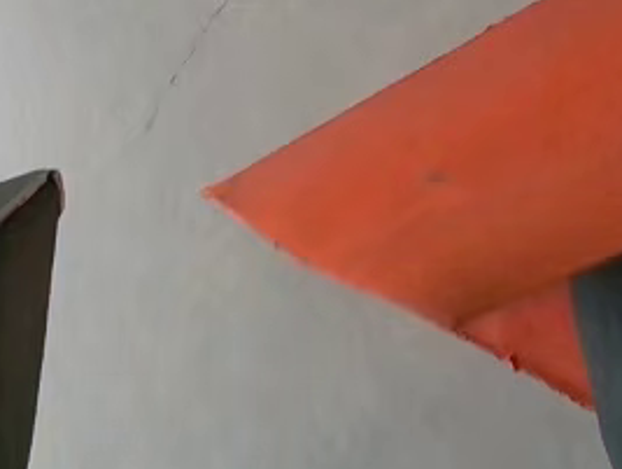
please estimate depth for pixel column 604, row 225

The depth is 0.084 meters.

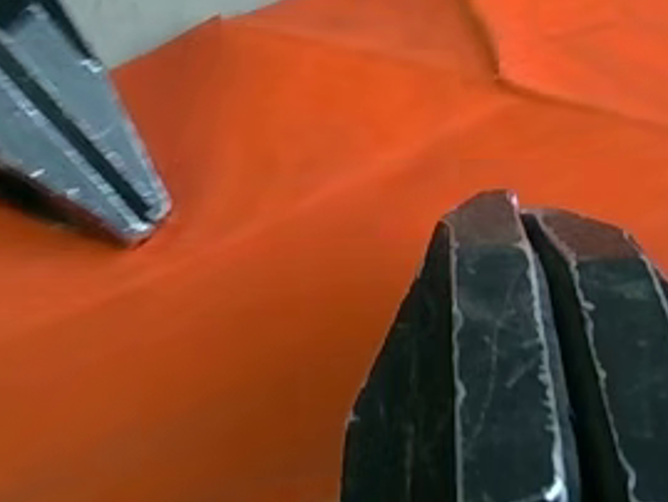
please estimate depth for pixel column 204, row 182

The depth is 0.127 meters.

